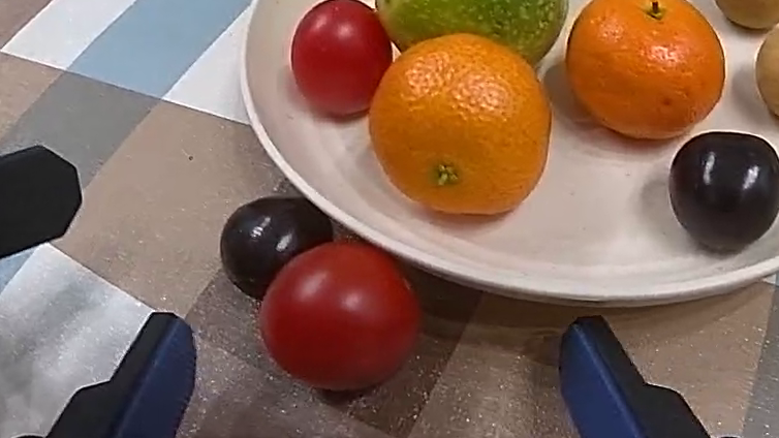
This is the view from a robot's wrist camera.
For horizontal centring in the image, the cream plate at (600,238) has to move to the left.
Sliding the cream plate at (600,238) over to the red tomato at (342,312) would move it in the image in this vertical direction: down.
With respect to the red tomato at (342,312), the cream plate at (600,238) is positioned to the right in the frame.
